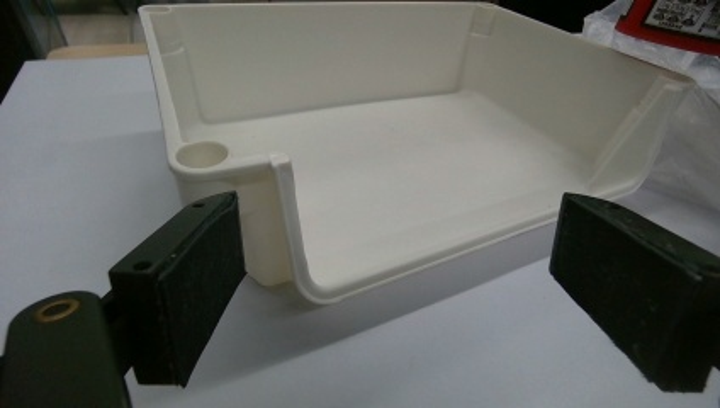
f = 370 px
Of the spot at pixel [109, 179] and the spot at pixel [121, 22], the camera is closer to the spot at pixel [109, 179].
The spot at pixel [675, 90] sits 209 mm from the camera.
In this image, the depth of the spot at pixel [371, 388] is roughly 147 mm.
